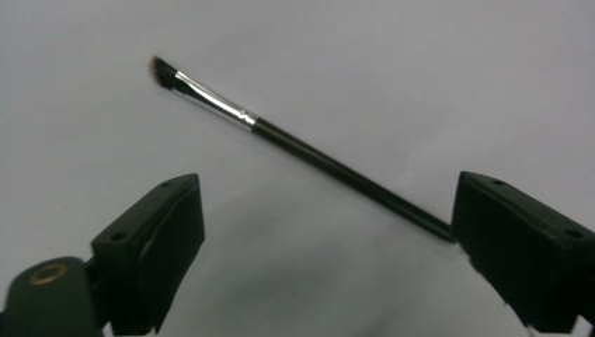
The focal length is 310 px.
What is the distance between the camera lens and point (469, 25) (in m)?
0.15

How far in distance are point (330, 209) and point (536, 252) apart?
0.256 feet

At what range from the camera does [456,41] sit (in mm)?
148

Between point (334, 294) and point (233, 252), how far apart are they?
0.05 meters

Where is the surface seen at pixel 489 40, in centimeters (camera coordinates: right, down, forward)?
(9.4, -6.4, 14.9)

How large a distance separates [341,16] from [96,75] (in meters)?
0.12

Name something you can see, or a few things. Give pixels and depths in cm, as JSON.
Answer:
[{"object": "thin black brush", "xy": [295, 143], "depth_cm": 13.6}, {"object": "white worktop", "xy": [421, 69], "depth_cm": 14.5}]

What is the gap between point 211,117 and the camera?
0.14 metres

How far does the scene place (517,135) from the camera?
0.470 ft

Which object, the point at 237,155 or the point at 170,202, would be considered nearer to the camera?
the point at 170,202

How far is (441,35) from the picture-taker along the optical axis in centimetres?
14.8

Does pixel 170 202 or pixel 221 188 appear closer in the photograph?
pixel 170 202

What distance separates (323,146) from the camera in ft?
0.45

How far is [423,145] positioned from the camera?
14.0cm

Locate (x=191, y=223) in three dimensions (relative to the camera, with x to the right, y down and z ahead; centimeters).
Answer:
(-3.1, 1.6, 8.8)

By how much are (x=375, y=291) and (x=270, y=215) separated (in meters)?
0.06

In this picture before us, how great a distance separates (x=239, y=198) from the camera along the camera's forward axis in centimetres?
13.3
